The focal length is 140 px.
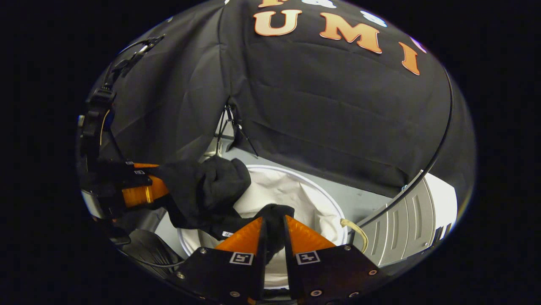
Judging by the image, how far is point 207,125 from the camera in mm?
863

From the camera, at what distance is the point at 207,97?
29.50 inches

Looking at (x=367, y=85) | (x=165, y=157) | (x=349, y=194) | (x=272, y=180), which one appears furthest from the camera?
(x=349, y=194)

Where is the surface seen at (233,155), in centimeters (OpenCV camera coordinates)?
(-28.9, -0.5, 101.2)

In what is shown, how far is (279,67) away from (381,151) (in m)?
0.886

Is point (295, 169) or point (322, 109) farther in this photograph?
point (295, 169)

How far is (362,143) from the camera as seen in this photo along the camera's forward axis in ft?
2.362

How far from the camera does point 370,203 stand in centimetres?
79.4

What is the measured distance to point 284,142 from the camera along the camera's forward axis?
0.928m

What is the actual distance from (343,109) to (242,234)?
0.813 m

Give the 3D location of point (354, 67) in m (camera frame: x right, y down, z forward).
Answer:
(0.468, -0.559, 0.492)

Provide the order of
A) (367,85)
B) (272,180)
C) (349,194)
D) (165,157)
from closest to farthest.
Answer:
(272,180) < (367,85) < (165,157) < (349,194)

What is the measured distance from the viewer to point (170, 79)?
55.5 centimetres

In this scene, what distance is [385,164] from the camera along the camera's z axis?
0.717 m

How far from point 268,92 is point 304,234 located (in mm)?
867

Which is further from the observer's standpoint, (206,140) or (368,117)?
(206,140)

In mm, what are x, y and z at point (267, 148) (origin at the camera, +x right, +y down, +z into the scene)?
(-26, -58, 1003)

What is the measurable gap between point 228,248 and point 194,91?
95.6 centimetres

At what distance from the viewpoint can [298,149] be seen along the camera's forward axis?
921 millimetres

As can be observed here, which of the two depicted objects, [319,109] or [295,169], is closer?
[319,109]

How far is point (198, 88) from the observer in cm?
69.2

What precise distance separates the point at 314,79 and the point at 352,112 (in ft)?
0.996

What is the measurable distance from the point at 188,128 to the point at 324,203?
36.55 inches
